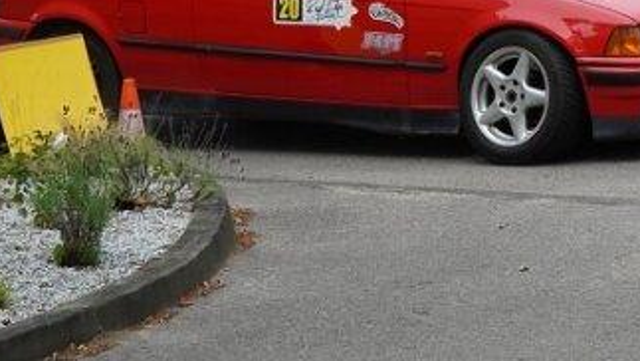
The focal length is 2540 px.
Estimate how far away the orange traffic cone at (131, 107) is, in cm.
1140.6
